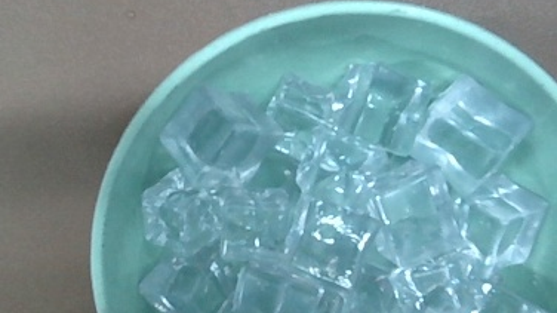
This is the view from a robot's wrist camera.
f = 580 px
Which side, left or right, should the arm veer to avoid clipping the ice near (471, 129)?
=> left
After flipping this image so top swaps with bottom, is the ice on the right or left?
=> right
